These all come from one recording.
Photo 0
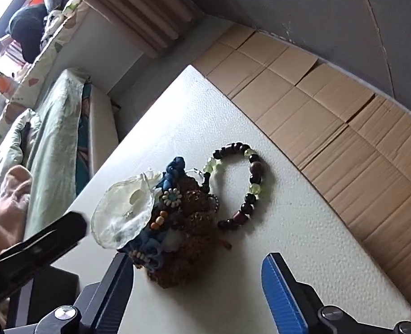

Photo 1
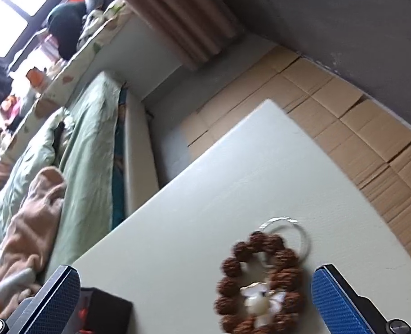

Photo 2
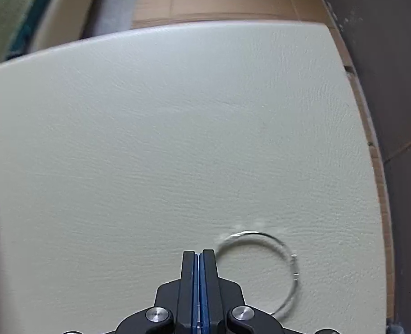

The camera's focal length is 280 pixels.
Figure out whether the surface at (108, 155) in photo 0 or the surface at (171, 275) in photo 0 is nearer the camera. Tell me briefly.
The surface at (171, 275) in photo 0, I think.
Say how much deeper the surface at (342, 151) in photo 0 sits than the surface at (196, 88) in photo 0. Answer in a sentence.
The surface at (342, 151) in photo 0 is farther by 316 mm.
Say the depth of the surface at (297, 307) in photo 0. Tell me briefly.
76 mm.
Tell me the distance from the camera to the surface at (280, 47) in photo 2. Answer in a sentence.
I'd estimate 194 mm.
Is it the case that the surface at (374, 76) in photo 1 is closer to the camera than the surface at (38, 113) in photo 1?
Yes.
